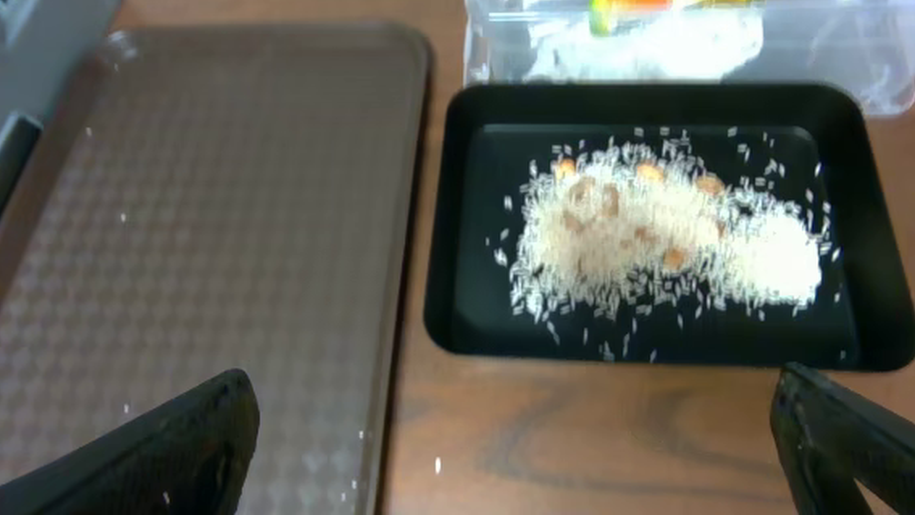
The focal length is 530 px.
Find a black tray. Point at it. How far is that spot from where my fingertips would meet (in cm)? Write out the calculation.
Where the fingertips would meet: at (502, 414), depth ≈ 9.5 cm
Black tray: at (854, 331), depth ≈ 31.5 cm
Ahead = object depth − fingertip depth = 31.5 − 9.5 = 22.0 cm
Right of the fingertips ≈ 21.3 cm
Down from the fingertips ≈ 3.2 cm
Total distance = √(ahead² + right² + down²) = √(22.0² + 21.3² + 3.2²) = 30.8 cm
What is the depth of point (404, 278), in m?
0.35
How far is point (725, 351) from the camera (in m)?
0.32
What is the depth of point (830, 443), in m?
0.08
